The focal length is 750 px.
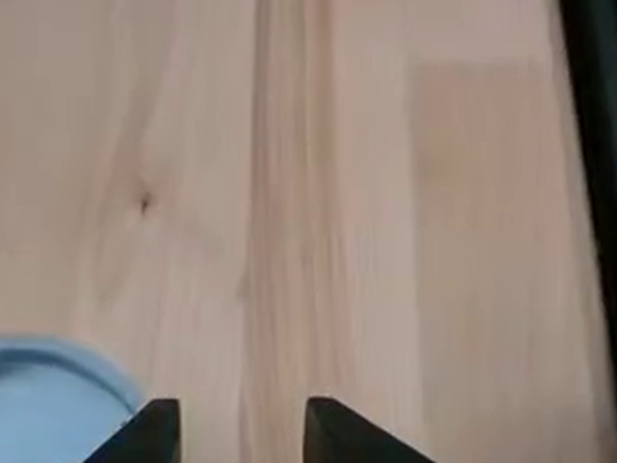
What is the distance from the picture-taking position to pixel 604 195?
0.750 feet

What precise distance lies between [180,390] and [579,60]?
0.523 ft

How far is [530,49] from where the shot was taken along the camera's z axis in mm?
249

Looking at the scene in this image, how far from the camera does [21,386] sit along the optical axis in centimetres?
12.9

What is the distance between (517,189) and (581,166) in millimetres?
22

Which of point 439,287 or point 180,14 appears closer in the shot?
point 439,287

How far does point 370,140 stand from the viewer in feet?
0.746

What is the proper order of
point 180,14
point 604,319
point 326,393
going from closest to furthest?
point 326,393, point 604,319, point 180,14

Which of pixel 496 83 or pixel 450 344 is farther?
pixel 496 83

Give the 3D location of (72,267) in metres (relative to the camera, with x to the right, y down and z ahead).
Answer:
(-0.065, 0.009, 0.198)

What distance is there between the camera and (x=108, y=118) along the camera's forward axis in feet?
0.722

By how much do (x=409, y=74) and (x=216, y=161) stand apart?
0.066 metres

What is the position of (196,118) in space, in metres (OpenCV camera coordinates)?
(-0.034, -0.034, 0.224)

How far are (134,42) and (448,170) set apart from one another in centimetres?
10.3

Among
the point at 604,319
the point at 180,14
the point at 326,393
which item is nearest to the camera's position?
the point at 326,393

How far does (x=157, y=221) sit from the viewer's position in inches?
8.16

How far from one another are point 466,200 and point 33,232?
123 mm

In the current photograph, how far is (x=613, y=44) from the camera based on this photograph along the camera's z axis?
0.248 metres

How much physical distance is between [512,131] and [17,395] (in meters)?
0.165

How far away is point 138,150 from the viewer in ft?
0.710

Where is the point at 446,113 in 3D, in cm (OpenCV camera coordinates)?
(3.9, -3.4, 23.5)

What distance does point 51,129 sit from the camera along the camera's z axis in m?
0.216

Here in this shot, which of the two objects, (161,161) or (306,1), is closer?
(161,161)
